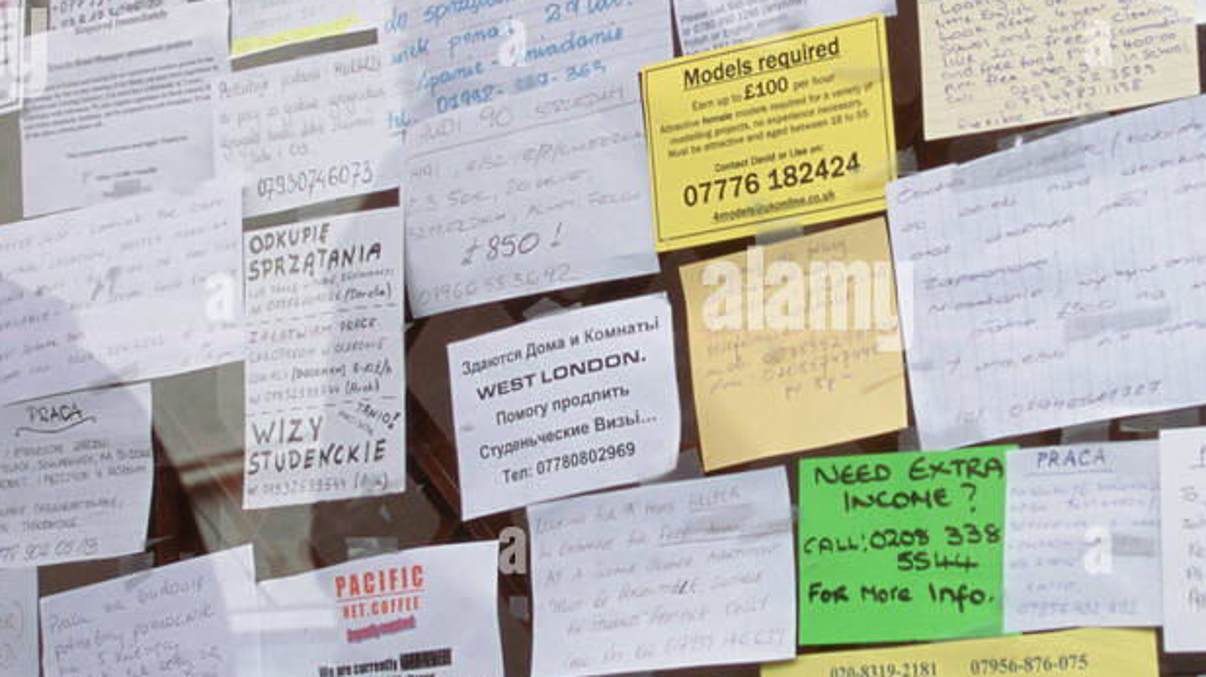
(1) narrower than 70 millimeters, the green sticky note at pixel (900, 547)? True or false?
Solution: False.
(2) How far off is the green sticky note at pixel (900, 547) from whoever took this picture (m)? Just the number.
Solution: 1.132
